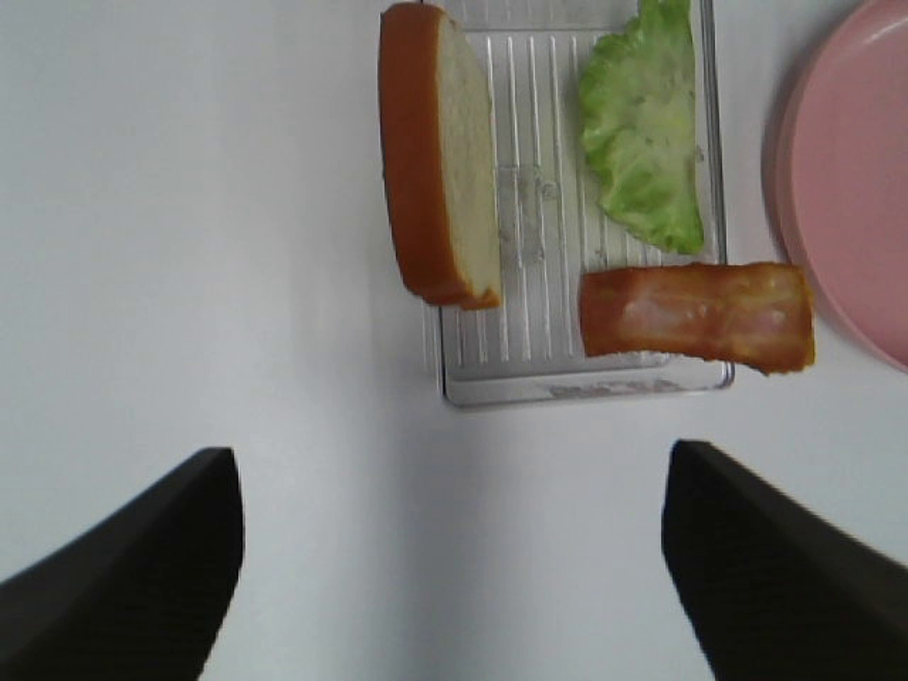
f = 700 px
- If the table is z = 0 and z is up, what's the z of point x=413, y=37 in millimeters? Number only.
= 124
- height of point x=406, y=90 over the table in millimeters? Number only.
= 128
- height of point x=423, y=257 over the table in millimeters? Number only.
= 121
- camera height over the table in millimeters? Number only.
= 344
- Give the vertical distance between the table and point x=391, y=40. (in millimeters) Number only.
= 124
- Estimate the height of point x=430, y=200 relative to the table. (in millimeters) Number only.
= 127
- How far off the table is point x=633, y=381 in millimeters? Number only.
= 0
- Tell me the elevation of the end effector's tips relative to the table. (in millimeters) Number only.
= 225
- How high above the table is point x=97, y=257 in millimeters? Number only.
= 0
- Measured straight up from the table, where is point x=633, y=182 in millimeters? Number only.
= 50
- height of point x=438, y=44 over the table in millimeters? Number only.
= 123
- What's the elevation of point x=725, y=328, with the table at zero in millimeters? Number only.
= 54
